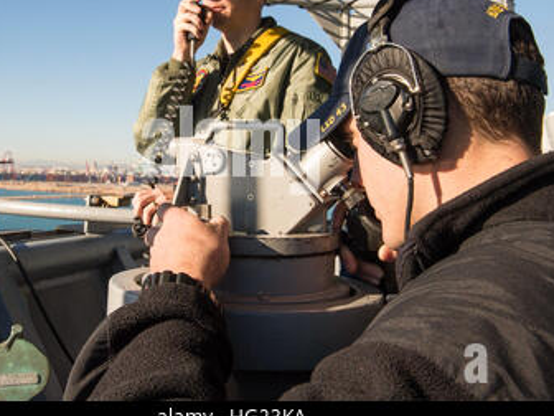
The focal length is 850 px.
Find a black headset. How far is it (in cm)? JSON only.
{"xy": [398, 98], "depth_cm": 80.4}
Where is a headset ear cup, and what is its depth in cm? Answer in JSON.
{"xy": [408, 116], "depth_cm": 79.6}
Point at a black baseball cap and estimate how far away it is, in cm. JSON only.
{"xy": [439, 45], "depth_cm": 78.9}
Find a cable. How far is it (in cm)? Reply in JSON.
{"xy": [32, 289], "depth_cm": 180.7}
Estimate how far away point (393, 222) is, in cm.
84.6
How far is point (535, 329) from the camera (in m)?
0.592
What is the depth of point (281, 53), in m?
1.411
